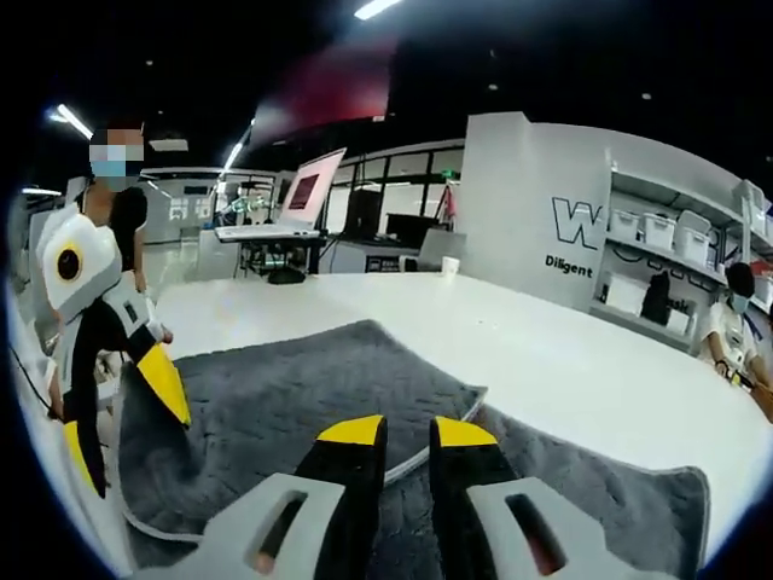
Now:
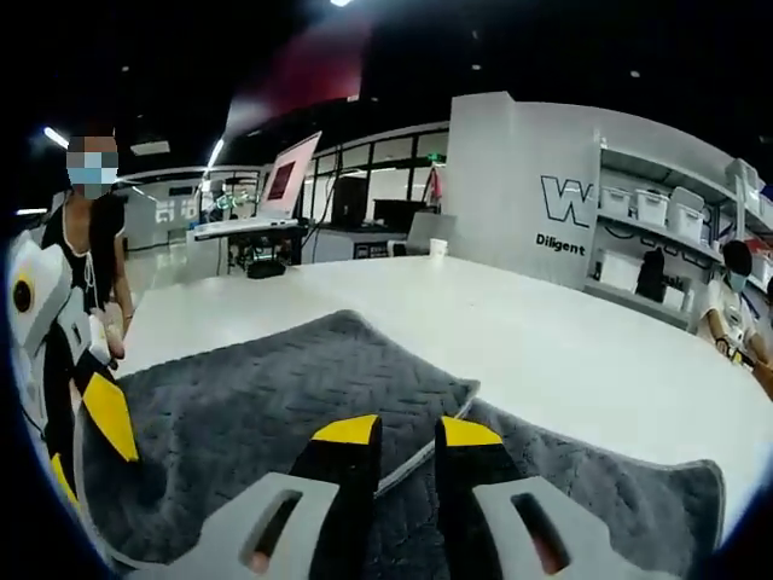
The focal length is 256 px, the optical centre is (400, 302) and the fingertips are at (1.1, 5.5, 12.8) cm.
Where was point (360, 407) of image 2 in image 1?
[383, 405]
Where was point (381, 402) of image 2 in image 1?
[401, 401]
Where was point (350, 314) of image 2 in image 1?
[372, 324]
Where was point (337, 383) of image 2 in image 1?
[362, 383]
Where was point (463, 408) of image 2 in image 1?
[471, 410]
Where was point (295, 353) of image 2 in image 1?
[322, 355]
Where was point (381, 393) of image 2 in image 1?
[401, 393]
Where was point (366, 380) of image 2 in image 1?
[388, 381]
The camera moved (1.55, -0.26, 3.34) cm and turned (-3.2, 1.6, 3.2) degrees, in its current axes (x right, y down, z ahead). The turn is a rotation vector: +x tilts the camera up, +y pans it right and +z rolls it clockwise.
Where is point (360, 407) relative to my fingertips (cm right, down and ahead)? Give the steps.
In image 1: (383, 405)
Lens distortion: too large to triangulate
Estimated depth ≈ 18.6 cm
Right of the camera ≈ -3.1 cm
Down from the camera ≈ 8.2 cm
From the fingertips = (right, down, depth) − fingertips = (-3.1, 8.2, 18.6) − (1.1, 5.5, 12.8) = (-4.2, 2.7, 5.8) cm
If I closed now, would that point be between the fingertips? no
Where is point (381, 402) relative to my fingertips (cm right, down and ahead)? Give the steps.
In image 1: (401, 401)
Lens distortion: too large to triangulate
Estimated depth ≈ 19.4 cm
Right of the camera ≈ -1.5 cm
Down from the camera ≈ 8.1 cm
From the fingertips = (right, down, depth) − fingertips = (-1.5, 8.1, 19.4) − (1.1, 5.5, 12.8) = (-2.6, 2.6, 6.6) cm
If I closed now, would that point be between the fingertips? no
